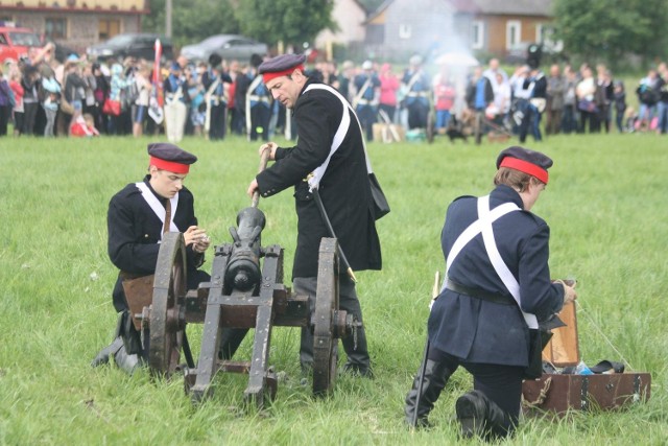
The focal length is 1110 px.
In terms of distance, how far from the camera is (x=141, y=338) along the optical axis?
240 inches

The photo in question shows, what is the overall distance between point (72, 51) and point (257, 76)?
1918 cm

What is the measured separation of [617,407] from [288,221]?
240 inches

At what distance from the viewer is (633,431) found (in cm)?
581

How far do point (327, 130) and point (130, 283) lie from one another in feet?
4.76

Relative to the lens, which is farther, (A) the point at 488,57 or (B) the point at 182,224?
(A) the point at 488,57

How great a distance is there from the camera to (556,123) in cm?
2975

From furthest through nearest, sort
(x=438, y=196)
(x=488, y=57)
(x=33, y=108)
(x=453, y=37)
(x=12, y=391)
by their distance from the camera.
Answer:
(x=488, y=57), (x=453, y=37), (x=33, y=108), (x=438, y=196), (x=12, y=391)

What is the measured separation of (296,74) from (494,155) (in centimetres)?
1470

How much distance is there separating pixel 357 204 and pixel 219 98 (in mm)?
18764

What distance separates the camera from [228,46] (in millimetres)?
51406

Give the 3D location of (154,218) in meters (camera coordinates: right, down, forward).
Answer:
(-1.04, -0.02, 6.48)

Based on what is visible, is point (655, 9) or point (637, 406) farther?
point (655, 9)

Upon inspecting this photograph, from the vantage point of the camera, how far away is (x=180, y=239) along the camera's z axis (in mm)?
6027

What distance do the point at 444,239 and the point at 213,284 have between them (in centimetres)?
122

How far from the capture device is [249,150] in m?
19.9

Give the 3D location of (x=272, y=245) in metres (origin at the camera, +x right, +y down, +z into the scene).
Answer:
(-0.34, 0.13, 6.13)

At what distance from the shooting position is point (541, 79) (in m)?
26.6

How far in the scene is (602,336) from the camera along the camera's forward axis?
24.6ft

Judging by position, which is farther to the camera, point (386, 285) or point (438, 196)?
point (438, 196)

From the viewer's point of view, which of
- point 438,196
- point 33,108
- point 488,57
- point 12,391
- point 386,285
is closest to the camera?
point 12,391

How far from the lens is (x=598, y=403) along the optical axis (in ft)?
19.9

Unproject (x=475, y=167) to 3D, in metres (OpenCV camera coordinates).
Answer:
(2.31, -0.91, 18.17)
